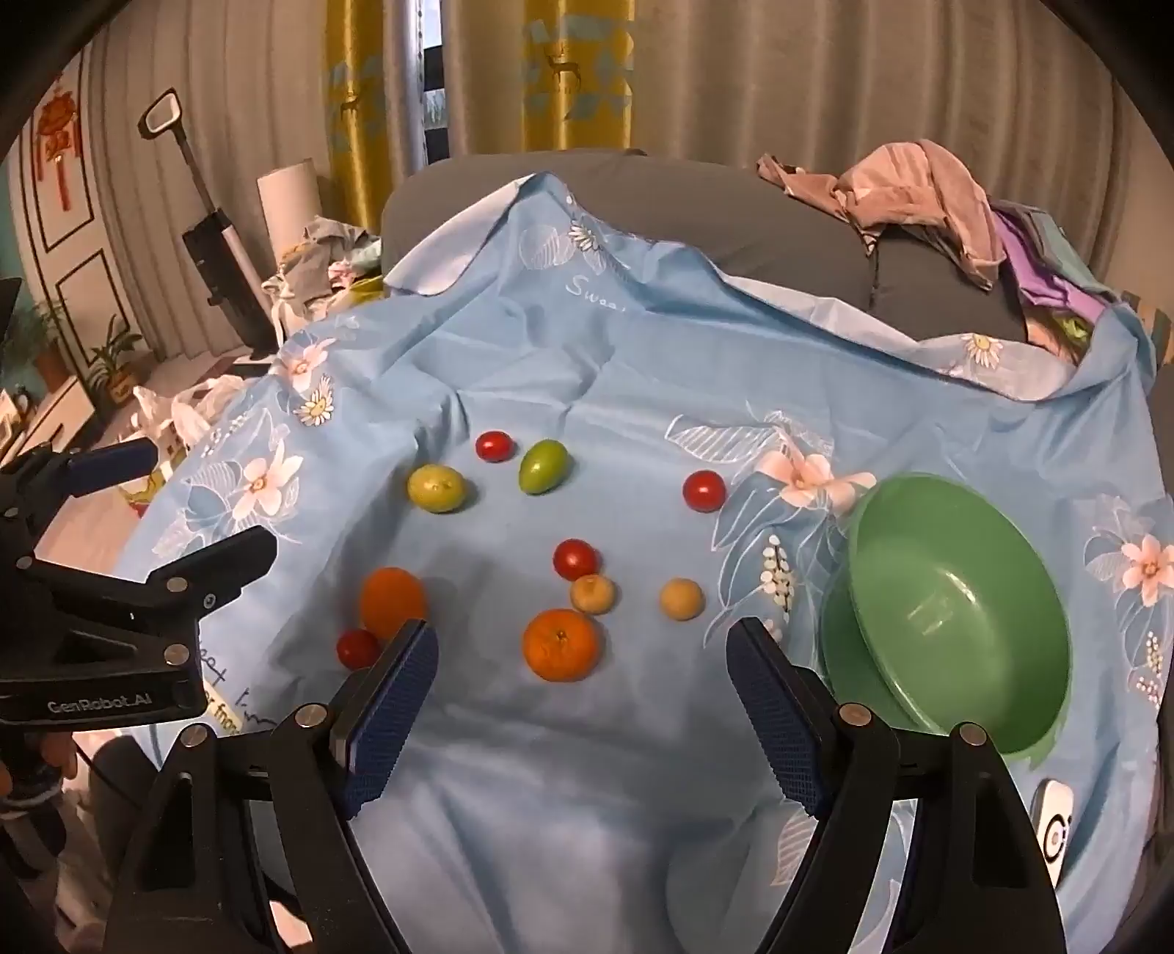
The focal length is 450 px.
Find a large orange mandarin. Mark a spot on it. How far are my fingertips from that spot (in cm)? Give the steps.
Where the fingertips would meet: at (588, 627), depth ≈ 12.9 cm
Large orange mandarin: at (560, 641), depth ≈ 23.3 cm
Forward = object depth - fingertip depth = 23.3 - 12.9 = 10.4 cm
Right of the fingertips ≈ -1.4 cm
Down from the fingertips ≈ 3.7 cm
Straight-line distance = √(forward² + right² + down²) = √(10.4² + (-1.4)² + 3.7²) = 11.1 cm
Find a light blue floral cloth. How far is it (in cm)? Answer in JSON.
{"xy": [613, 813], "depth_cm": 17.9}
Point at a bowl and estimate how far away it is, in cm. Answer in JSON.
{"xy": [960, 610], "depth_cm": 25.4}
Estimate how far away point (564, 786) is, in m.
0.183
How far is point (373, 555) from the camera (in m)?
0.295
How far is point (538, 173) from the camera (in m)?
0.488
